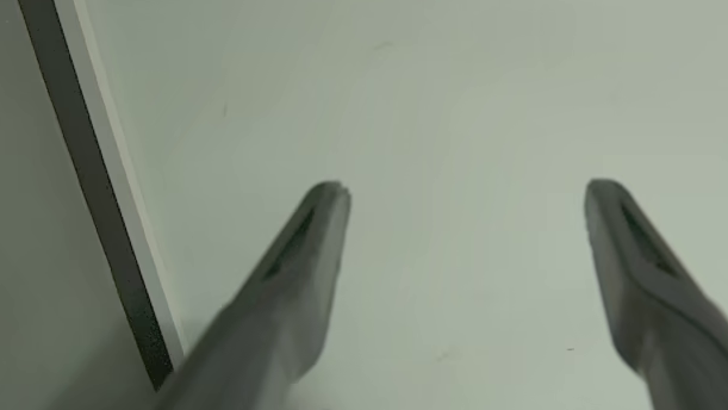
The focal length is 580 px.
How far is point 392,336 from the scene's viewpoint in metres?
0.79

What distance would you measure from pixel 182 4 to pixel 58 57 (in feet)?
0.53

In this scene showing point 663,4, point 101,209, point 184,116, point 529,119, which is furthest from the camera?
point 101,209

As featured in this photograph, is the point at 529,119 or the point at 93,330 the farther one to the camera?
the point at 93,330

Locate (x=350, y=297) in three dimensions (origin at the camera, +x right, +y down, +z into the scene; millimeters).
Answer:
(-14, 117, 767)

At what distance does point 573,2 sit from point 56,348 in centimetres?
68.7

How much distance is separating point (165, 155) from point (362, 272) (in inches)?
10.62

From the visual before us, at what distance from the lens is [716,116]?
53.9 cm

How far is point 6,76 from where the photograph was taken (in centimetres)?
62.5

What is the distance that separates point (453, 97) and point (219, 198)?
31.0 centimetres

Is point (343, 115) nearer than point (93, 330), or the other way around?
point (343, 115)

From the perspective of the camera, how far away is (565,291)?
695mm

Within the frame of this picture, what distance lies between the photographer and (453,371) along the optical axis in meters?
0.80

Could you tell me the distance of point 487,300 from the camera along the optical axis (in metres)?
0.73

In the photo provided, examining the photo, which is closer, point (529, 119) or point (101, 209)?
point (529, 119)

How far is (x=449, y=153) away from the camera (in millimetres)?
625

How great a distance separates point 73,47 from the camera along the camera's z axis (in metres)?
0.64

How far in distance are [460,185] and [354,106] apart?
146mm

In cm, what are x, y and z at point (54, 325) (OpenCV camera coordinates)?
(-35.1, 13.7, 72.9)

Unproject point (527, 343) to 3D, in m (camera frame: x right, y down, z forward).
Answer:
(0.213, 0.181, 0.752)

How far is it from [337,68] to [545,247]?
31.3cm

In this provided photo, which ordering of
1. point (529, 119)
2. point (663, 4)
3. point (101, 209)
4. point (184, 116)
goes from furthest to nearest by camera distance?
point (101, 209)
point (184, 116)
point (529, 119)
point (663, 4)

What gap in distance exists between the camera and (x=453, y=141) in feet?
2.02
